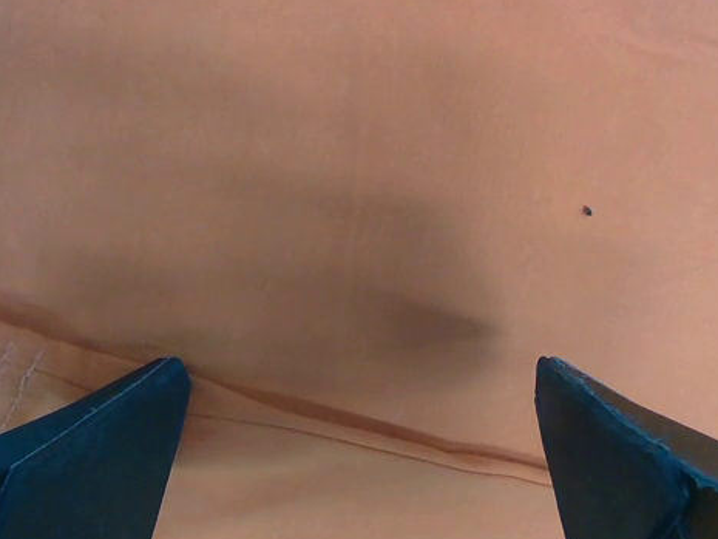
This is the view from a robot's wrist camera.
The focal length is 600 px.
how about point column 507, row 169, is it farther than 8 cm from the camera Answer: Yes.
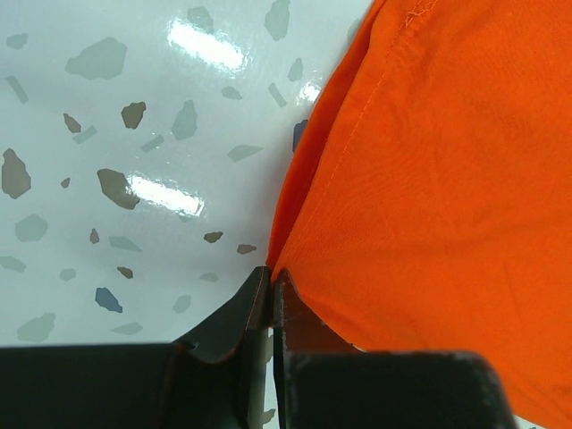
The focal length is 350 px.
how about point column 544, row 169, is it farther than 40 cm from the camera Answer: No.
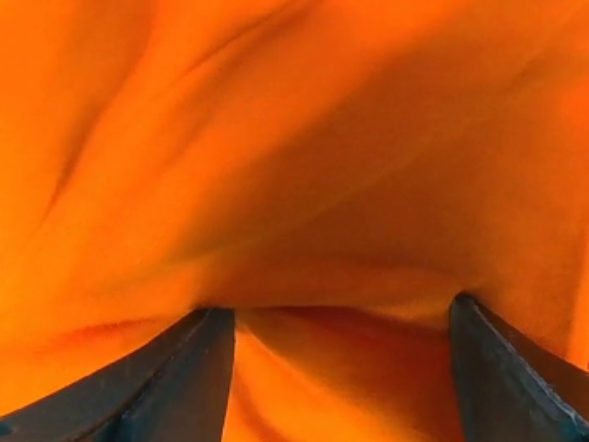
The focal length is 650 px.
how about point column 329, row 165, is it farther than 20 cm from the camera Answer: No.
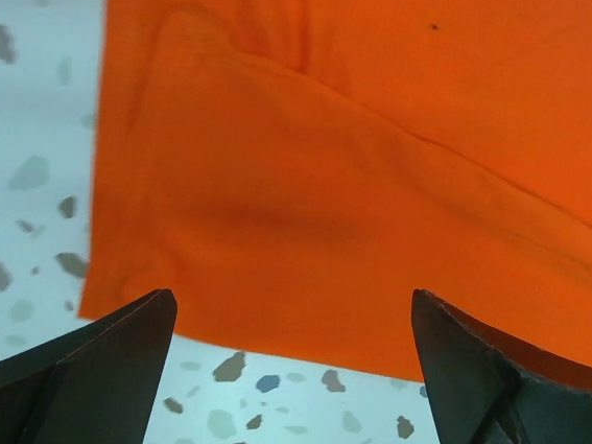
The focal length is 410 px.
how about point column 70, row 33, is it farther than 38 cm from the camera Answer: No.
